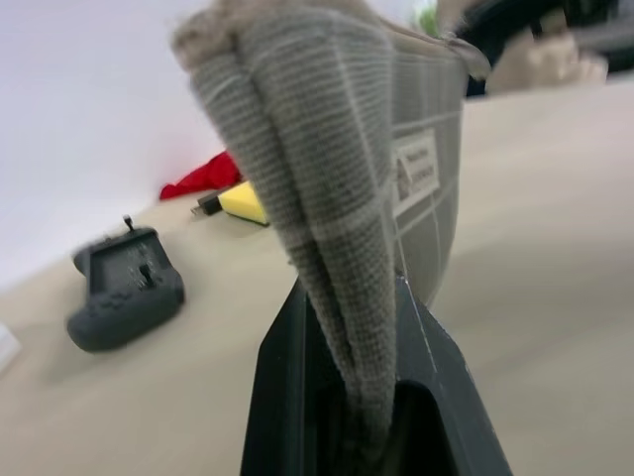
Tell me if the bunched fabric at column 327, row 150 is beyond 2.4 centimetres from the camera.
Yes.
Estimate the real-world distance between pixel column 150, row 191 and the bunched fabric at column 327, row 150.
69.5 centimetres.
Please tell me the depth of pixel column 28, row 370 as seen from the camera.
32.6 centimetres.
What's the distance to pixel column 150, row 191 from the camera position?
68.1 centimetres.
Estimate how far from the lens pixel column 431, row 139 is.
13.3 centimetres.
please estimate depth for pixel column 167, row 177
70.6 centimetres.
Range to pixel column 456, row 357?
6.3 centimetres.
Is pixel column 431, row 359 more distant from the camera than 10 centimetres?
No.
